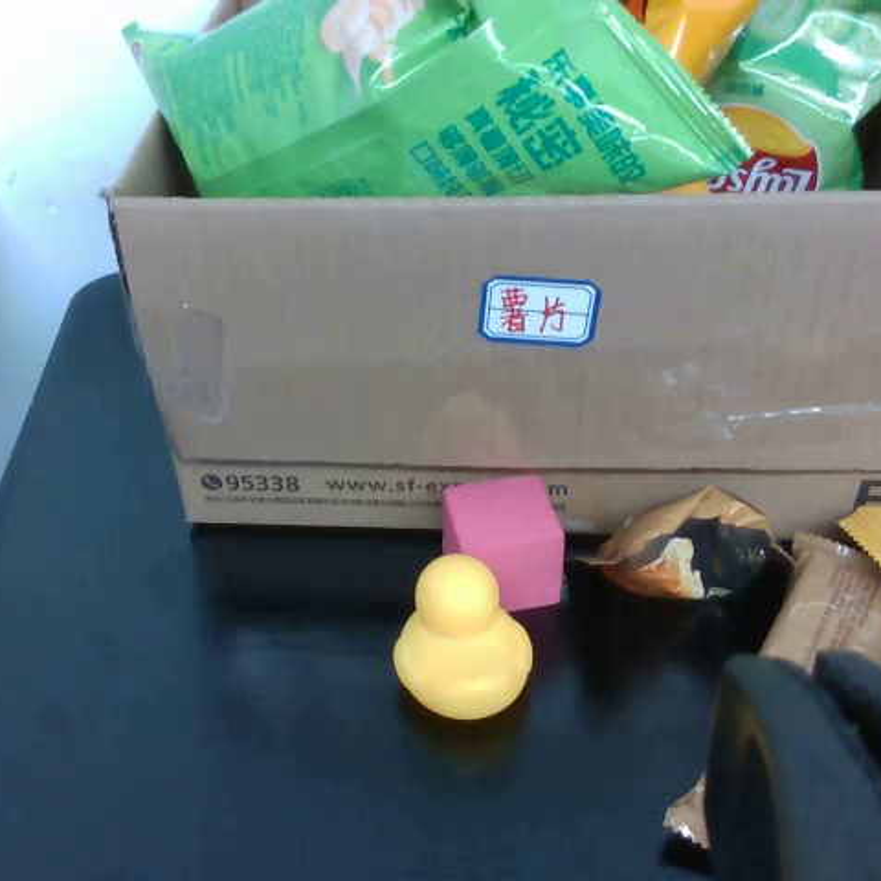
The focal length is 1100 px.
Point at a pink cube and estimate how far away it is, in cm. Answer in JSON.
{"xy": [503, 540], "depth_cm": 38.6}
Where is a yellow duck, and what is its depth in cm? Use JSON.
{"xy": [461, 645], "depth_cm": 36.4}
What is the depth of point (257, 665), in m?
0.392
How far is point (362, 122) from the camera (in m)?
0.335
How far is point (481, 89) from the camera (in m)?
0.319
